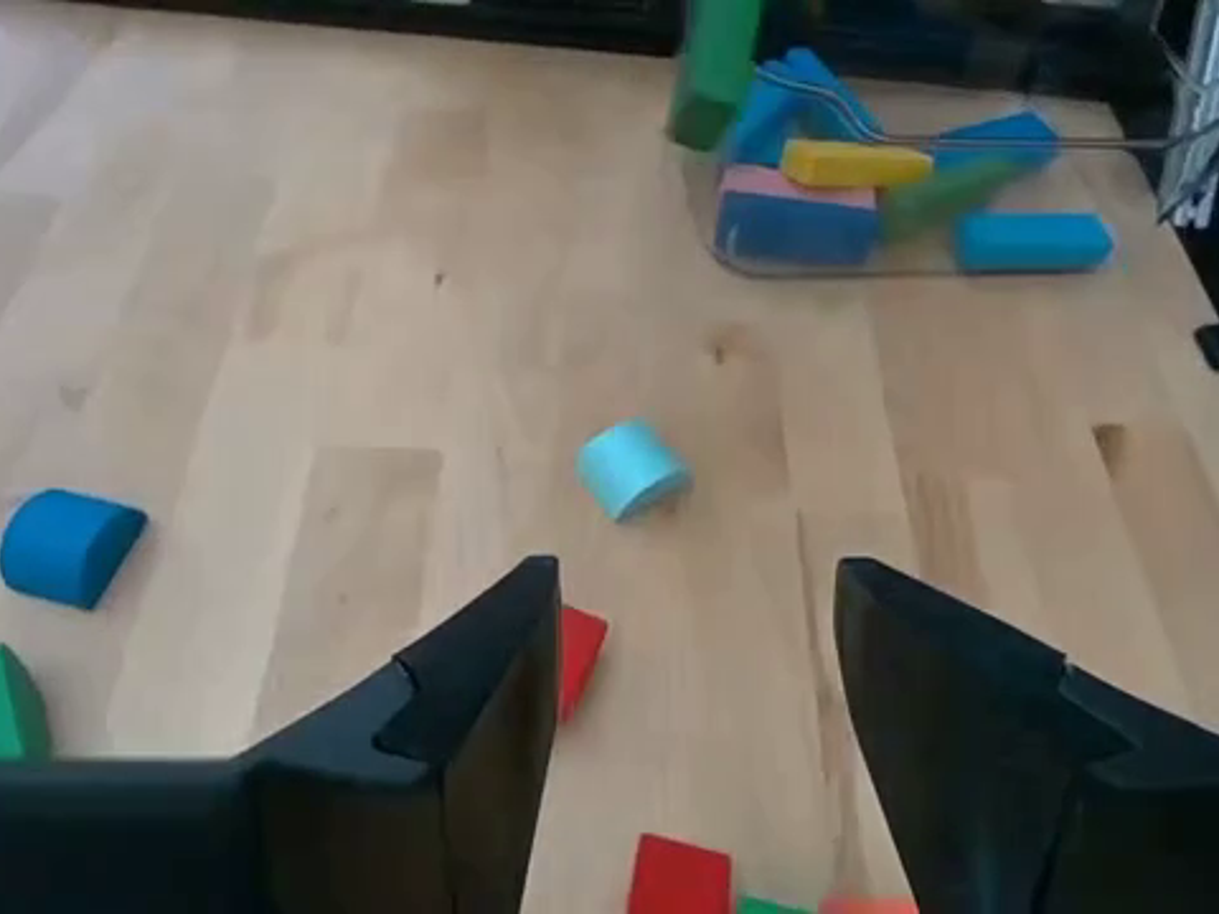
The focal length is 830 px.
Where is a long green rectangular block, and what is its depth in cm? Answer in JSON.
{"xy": [707, 110], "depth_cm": 20.3}
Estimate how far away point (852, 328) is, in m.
0.382
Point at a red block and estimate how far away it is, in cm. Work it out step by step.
Pixel: (684, 874)
Edges: (633, 873), (730, 873)
Apparent size = 730 − 633 = 97 px
Actual size ≈ 2.9 cm
Distance = focal length × actual size ÷ apparent size = 830 × 2.9 ÷ 97 = 24.8 cm
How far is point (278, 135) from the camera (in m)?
0.414
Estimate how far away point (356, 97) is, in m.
0.435
